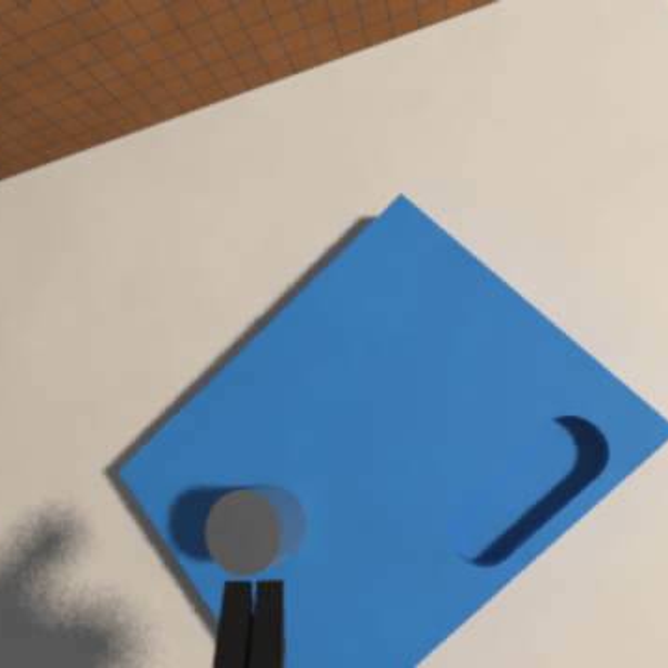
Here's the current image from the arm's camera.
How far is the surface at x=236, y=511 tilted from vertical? 90 degrees
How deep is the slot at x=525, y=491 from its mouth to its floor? 1.1 centimetres
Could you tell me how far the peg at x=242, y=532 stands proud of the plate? 3.6 centimetres
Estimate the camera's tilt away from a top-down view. 18 degrees
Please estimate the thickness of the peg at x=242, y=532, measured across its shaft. 3.5 centimetres
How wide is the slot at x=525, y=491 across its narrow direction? 2.8 centimetres
